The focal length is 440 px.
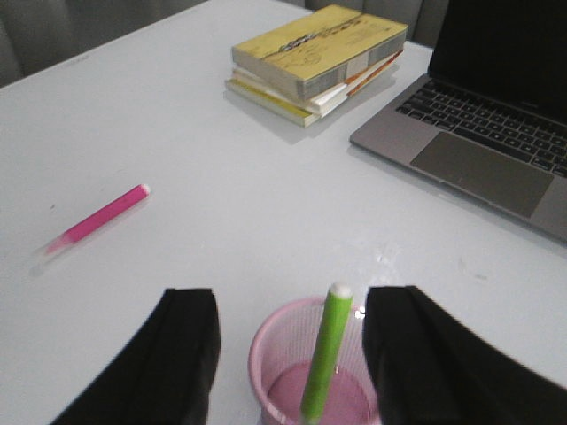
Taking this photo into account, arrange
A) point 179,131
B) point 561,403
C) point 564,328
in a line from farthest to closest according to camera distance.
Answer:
point 179,131, point 564,328, point 561,403

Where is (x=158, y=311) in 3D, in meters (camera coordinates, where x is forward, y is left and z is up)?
(0.102, 0.029, -0.025)

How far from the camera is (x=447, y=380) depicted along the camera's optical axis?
0.268 ft

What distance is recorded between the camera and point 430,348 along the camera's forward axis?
0.295 ft

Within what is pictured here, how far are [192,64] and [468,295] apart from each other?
1.730 feet

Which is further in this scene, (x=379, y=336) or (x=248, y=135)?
(x=248, y=135)

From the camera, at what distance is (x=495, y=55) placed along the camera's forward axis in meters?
0.584

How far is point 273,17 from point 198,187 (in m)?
0.467

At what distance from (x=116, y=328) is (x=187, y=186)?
18.0 cm

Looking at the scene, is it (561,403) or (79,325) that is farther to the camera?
(79,325)

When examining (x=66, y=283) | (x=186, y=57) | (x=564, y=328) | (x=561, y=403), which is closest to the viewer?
(x=561, y=403)

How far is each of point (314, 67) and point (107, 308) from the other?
0.365 m

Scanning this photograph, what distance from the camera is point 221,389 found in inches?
13.57

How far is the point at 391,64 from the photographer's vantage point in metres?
0.670

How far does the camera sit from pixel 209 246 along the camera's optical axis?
44.1 centimetres

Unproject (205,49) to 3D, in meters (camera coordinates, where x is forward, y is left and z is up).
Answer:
(0.734, 0.127, 0.257)

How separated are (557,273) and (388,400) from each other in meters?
0.406

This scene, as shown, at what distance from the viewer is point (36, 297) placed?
15.82 inches

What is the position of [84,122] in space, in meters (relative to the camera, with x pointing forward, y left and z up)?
(0.590, 0.263, 0.107)

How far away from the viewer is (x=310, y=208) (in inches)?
18.74

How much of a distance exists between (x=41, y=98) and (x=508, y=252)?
63.3 centimetres

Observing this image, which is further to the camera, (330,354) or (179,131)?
(179,131)

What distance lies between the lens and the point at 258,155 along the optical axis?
540 mm
